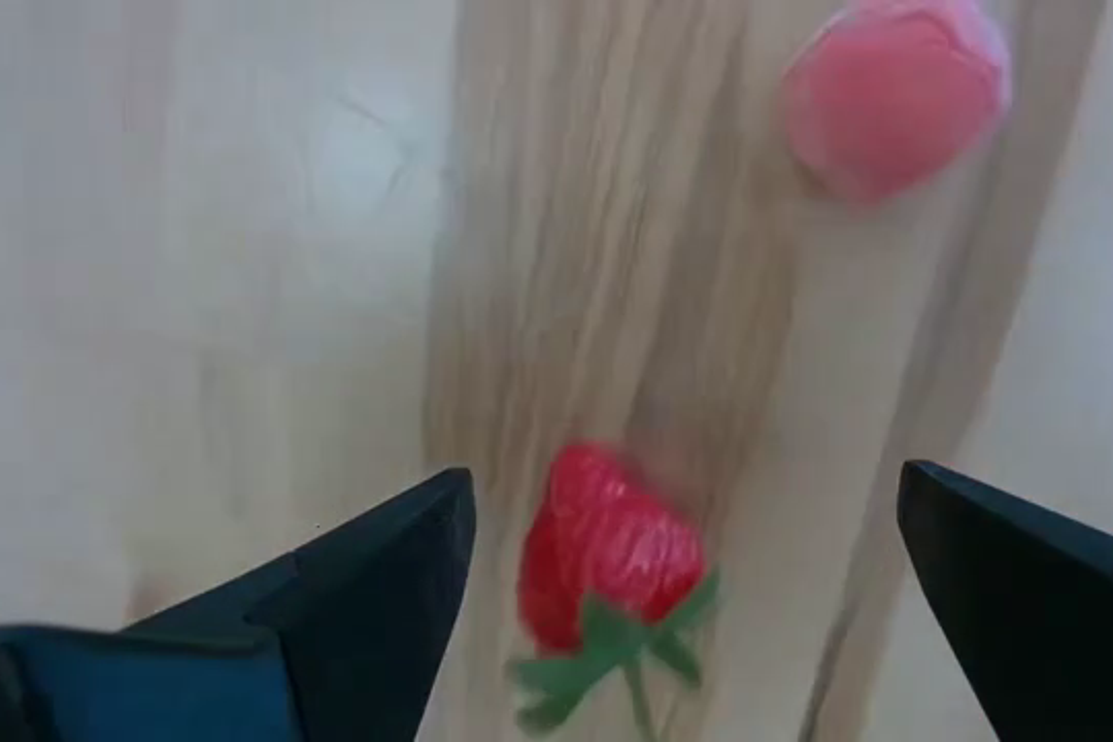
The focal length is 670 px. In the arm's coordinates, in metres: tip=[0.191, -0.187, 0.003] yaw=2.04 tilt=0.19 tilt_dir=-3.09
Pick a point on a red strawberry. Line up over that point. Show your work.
Red strawberry: pixel (613, 547)
Spot straight below the gripper: (673, 471)
Offset right in the picture ≈ -0.012 m
Offset up in the picture ≈ -0.006 m
Picture right, in the arm's axes = (cos(yaw), sin(yaw)) = (cos(2.04), sin(2.04)) = (-0.452, 0.892)
Picture up, in the arm's axes = (-sin(yaw), cos(yaw)) = (-0.892, -0.452)
Move = offset right × picture right + offset up × picture up = -0.012 × (-0.452, 0.892) + (-0.006) × (-0.892, -0.452) = (0.011, -0.008) m
New position = tip + move = (0.191, -0.187) + (0.011, -0.008) = (0.202, -0.195) m
Length of the move = √(0.011² + (-0.008)²) = 0.014 m
Lined up already (within 0.02 m)? 0.014 < 0.02, so yes
